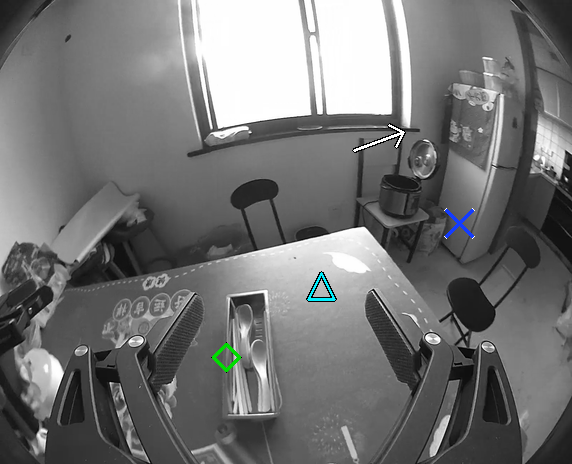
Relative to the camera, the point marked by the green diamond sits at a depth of 37.4 cm.
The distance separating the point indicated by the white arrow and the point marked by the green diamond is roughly 164.5 cm.
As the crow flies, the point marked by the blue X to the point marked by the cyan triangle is 153.7 cm.
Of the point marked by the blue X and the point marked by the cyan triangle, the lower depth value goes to the point marked by the cyan triangle.
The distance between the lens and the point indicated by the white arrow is 127.5 cm.
